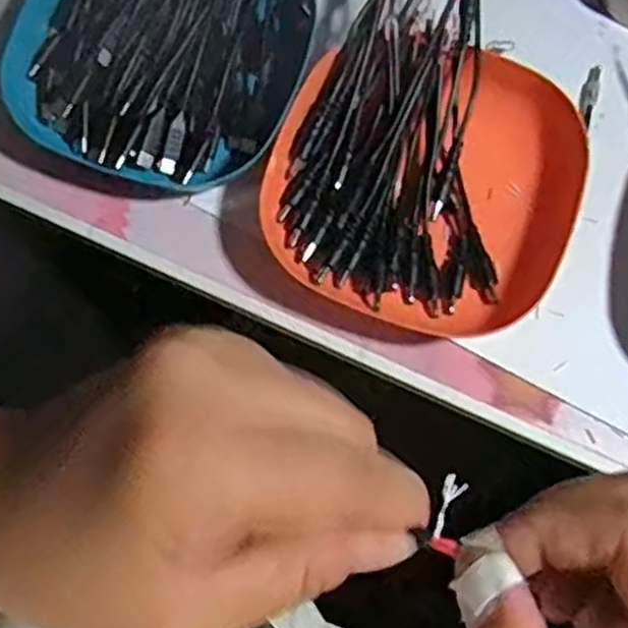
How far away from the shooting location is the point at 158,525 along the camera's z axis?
166 millimetres

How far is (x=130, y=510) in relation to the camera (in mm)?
163

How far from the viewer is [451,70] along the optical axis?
373 mm

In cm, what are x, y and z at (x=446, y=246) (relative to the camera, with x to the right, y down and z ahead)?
(6.3, -3.2, 37.7)

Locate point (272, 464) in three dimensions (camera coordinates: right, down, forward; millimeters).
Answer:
(-9, 33, 174)

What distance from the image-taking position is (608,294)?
374mm

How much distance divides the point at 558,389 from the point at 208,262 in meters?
0.177

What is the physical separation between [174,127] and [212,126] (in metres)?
0.018

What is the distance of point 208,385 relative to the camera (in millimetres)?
176

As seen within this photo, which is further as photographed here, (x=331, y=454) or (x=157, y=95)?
(x=157, y=95)

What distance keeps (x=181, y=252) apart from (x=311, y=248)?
2.68 inches

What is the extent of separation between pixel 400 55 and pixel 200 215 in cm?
12.3

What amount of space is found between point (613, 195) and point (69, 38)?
10.90 inches

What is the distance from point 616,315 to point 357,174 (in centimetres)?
13.9

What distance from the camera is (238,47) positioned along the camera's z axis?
392 millimetres

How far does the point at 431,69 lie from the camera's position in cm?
37.3

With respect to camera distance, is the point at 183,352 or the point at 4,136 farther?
the point at 4,136

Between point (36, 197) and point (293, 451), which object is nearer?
point (293, 451)

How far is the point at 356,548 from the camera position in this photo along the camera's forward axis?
0.193m

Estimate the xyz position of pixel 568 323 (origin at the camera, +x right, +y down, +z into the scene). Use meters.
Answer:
(0.120, 0.004, 0.371)

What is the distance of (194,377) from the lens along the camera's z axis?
175 millimetres
